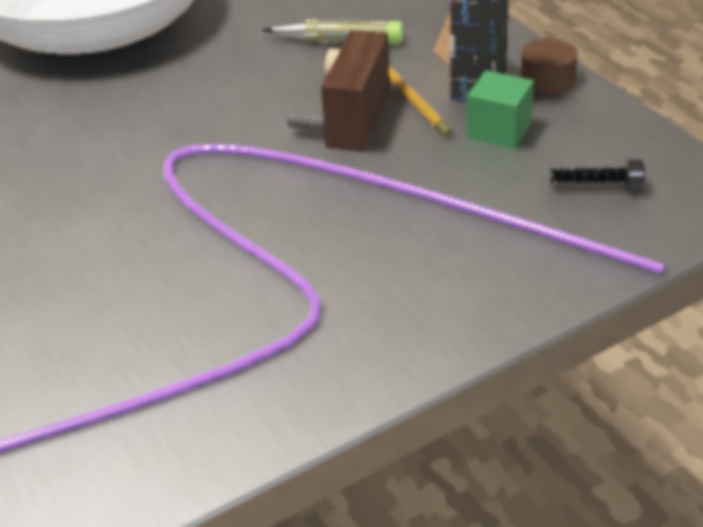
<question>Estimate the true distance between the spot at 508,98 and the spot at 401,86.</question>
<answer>0.09 m</answer>
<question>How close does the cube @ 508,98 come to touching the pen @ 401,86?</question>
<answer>0.01 m</answer>
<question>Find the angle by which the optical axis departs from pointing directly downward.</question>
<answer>49 degrees</answer>
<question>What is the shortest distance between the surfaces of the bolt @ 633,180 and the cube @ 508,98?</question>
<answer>0.04 m</answer>
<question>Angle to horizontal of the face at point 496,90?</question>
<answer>1 degree</answer>
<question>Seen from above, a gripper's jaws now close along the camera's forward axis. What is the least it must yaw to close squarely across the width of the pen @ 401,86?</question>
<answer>65 degrees</answer>
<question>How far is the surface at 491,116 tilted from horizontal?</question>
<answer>90 degrees</answer>
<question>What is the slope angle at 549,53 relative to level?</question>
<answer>0 degrees</answer>
